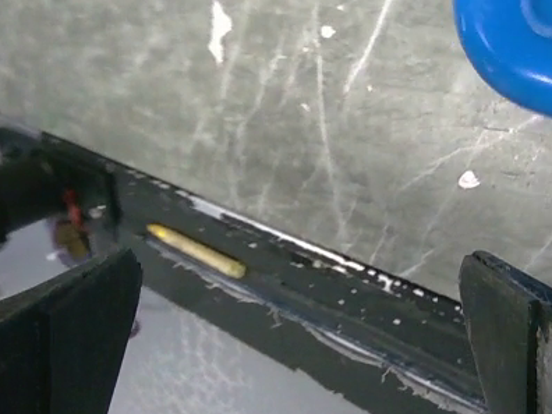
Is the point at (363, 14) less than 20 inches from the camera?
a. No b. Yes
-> b
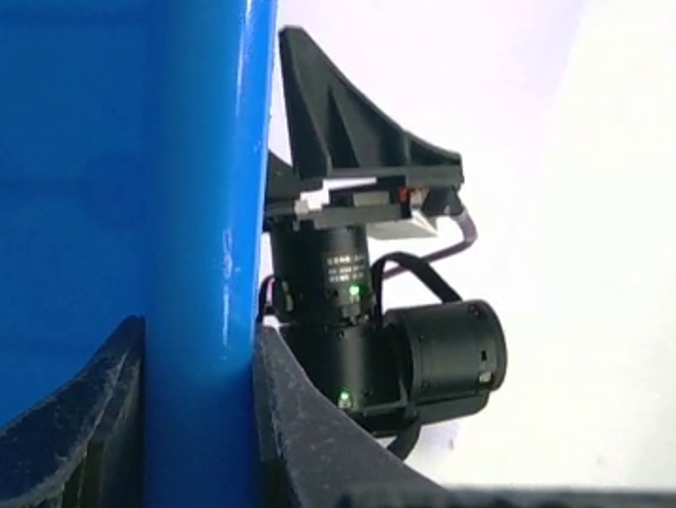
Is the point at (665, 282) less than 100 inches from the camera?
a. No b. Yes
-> b
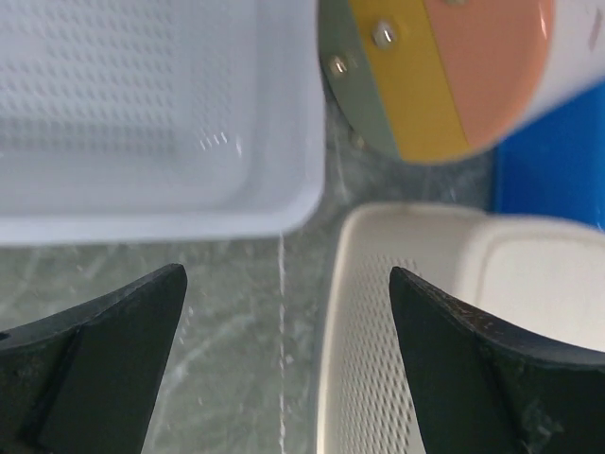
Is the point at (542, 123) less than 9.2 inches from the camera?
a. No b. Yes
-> a
